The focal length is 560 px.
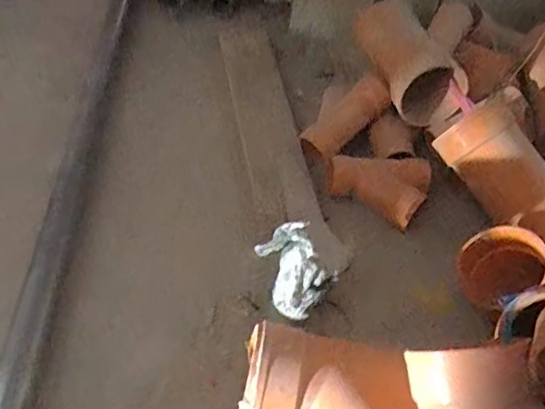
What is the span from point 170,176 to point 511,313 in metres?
0.49

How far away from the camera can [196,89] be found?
0.94 m

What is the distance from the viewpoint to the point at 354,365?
1.908 feet

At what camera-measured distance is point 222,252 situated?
76.8 cm

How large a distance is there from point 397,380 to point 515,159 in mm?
386

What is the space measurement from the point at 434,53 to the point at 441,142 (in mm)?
209

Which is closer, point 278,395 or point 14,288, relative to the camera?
point 278,395

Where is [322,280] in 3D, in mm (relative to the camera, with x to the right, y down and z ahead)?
(54, 83, 606)

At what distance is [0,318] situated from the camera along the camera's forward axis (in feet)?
2.17

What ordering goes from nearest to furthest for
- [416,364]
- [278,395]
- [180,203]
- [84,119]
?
[416,364], [278,395], [180,203], [84,119]

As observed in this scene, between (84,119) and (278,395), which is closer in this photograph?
(278,395)

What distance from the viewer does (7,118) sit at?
3.320 ft

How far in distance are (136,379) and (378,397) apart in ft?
0.94

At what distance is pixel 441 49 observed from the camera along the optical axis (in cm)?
95.3

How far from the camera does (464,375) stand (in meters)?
0.48

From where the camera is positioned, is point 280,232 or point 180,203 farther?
point 180,203

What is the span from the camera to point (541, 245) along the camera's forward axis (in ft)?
2.26

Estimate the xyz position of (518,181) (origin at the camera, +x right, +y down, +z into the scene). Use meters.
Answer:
(0.341, -0.031, 0.771)

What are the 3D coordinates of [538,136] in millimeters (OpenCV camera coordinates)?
(424, -108, 886)

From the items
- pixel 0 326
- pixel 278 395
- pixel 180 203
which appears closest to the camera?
pixel 278 395

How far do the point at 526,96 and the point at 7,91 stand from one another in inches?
35.16

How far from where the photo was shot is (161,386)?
2.141ft

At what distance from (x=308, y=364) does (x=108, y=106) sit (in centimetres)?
53.2
